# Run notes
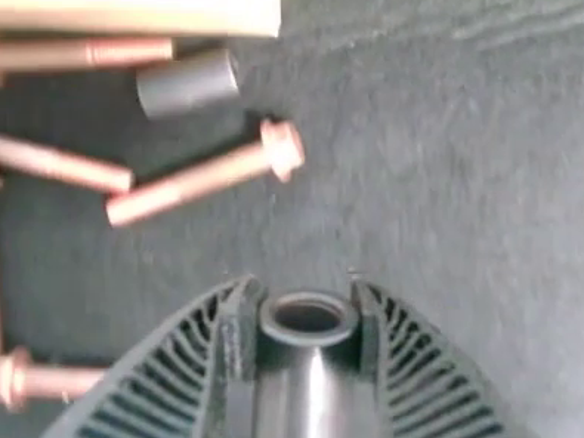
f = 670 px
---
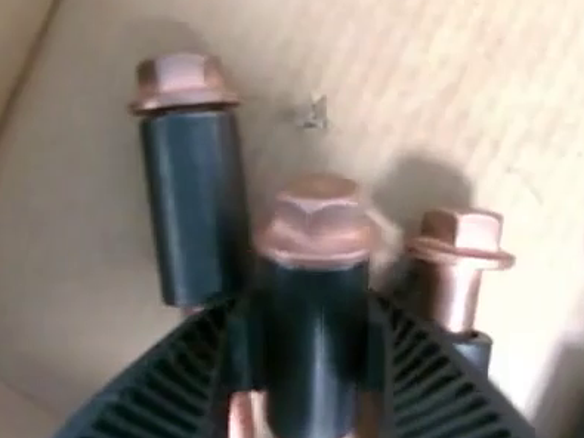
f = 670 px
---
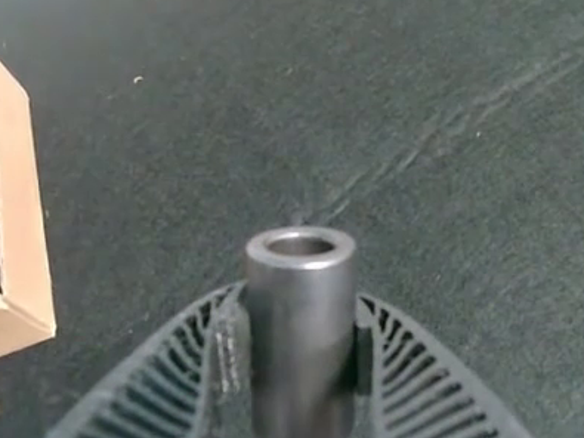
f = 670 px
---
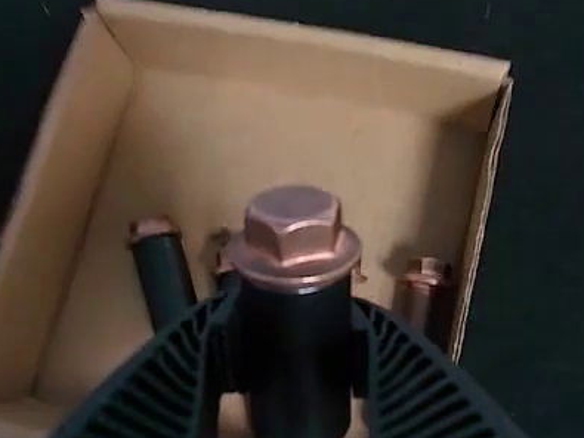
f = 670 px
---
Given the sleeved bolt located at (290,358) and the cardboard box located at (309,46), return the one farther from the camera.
cardboard box

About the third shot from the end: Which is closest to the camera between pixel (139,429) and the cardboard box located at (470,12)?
pixel (139,429)

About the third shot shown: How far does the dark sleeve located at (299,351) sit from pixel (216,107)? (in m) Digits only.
0.249

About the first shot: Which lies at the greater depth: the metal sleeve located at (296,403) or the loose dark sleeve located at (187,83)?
loose dark sleeve

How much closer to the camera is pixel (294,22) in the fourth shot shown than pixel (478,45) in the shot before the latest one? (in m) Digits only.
0.063

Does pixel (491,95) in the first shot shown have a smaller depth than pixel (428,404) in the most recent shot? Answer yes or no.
no

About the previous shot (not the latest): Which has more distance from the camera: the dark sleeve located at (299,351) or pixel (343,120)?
pixel (343,120)

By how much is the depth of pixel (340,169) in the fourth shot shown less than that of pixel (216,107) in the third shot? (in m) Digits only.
0.102

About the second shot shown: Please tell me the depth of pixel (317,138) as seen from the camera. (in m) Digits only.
0.132

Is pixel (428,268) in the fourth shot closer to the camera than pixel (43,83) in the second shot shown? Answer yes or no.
no

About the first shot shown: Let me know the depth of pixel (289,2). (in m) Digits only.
0.243

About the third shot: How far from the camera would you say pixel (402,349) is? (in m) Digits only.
0.114

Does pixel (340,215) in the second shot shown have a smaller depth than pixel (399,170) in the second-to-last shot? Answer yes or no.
yes

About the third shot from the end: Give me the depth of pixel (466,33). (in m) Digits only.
0.127

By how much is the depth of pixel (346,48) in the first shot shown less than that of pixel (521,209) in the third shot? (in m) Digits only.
0.047

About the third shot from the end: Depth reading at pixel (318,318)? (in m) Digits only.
0.112

